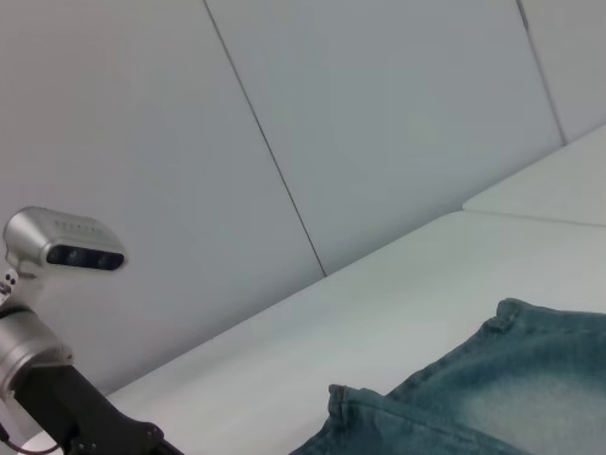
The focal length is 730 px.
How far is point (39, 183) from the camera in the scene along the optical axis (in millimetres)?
822

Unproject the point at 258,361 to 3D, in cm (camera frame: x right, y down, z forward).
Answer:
(-4.4, 13.5, 74.8)

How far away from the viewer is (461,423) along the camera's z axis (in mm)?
483

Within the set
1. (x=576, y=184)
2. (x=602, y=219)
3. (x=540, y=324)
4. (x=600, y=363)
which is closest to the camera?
(x=600, y=363)

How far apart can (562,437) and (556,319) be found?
13.0cm

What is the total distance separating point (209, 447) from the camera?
0.62m

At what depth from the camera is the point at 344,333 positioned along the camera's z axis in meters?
0.72

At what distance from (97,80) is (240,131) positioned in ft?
0.55

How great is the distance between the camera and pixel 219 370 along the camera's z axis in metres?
0.77

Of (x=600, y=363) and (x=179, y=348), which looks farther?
(x=179, y=348)

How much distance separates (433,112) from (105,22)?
41.3cm

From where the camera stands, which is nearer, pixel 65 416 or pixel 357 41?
pixel 65 416

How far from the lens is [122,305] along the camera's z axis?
2.835 ft

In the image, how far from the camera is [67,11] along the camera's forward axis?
31.94 inches

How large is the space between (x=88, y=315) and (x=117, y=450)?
0.39 m

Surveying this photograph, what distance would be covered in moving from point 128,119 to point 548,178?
0.51 m

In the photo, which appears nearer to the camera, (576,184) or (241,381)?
(241,381)

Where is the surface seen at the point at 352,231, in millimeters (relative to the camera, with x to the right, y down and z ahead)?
(63, 6, 937)

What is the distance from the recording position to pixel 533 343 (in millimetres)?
528

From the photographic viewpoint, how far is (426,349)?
61.5cm

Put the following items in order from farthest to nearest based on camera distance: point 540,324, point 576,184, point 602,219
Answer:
point 576,184, point 602,219, point 540,324

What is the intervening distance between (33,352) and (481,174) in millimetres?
635

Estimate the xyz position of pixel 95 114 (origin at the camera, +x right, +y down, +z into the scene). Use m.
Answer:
(-0.230, -0.126, 0.832)
